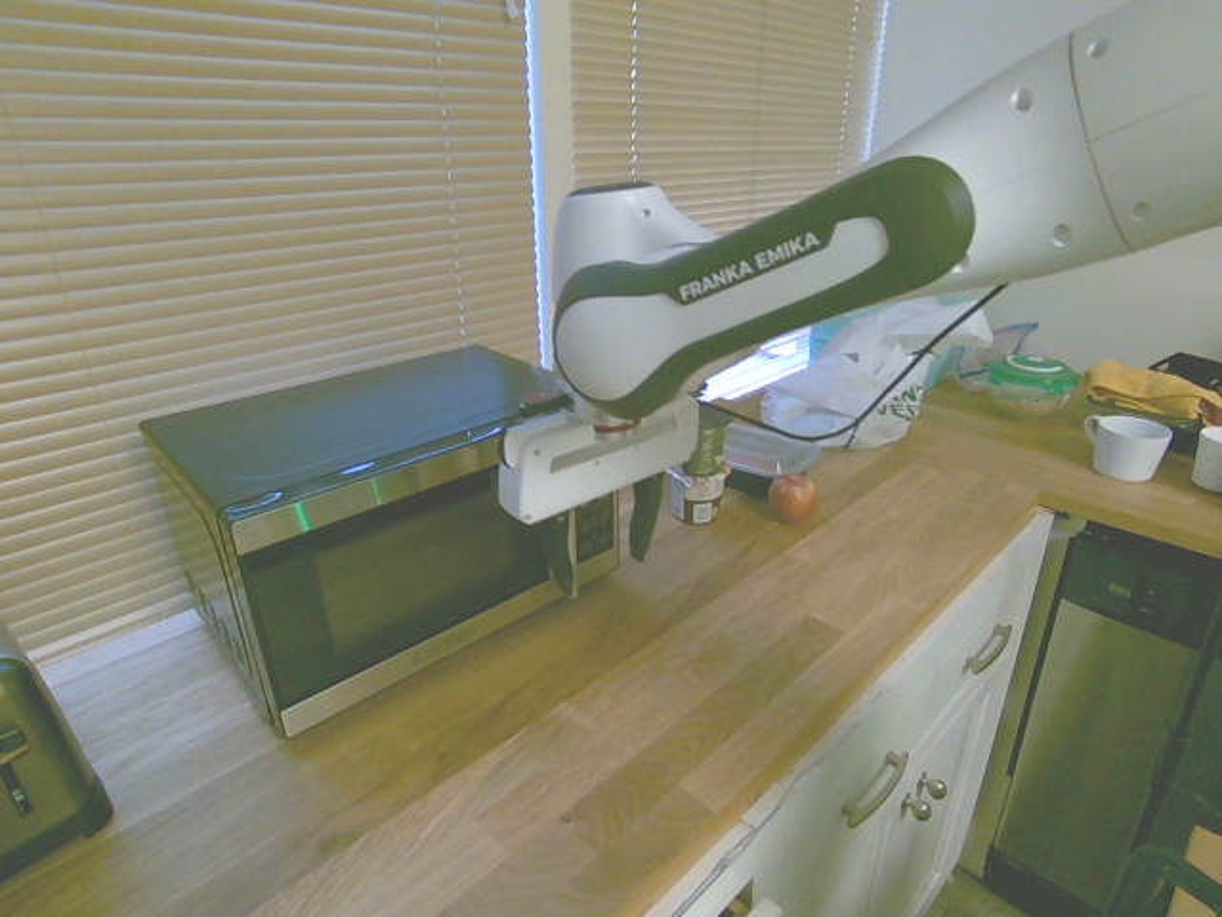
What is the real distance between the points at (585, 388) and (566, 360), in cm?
2.2
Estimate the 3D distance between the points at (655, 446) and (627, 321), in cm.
24.7
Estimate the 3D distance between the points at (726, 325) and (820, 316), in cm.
5.1
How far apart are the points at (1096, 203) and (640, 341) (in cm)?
23.0
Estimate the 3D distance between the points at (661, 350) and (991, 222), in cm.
17.8
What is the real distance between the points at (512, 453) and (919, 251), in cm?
33.8
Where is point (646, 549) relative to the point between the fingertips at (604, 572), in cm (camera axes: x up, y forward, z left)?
2.1, 1.1, -4.1
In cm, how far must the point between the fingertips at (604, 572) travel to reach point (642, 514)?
6.6
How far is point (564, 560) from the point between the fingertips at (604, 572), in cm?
7.0
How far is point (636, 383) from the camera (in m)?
0.46
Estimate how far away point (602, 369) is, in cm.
46.1
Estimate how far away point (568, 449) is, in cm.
61.5
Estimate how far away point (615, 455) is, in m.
0.65
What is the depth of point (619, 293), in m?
0.45
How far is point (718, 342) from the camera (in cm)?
42.5
